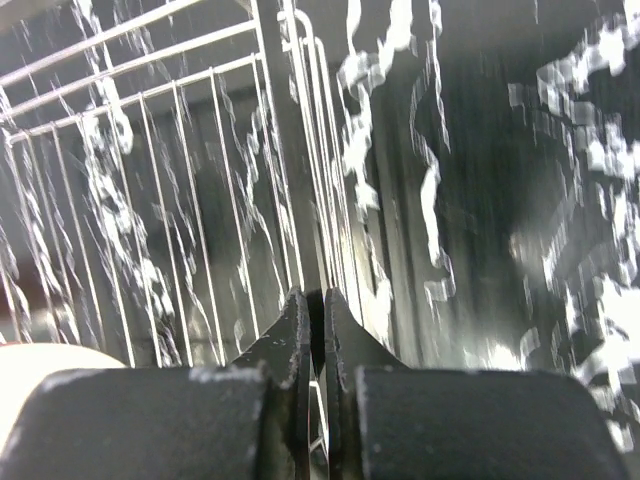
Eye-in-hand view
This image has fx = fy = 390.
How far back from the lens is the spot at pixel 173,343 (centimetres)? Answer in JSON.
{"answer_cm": 31.6}
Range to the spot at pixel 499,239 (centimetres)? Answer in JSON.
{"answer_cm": 20.7}
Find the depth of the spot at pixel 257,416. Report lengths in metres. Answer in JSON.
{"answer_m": 0.044}
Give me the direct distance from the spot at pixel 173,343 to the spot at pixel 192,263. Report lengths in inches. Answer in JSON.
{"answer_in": 2.9}
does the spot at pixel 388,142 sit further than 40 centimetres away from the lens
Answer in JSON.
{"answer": false}
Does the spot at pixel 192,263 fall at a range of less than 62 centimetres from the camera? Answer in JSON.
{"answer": true}
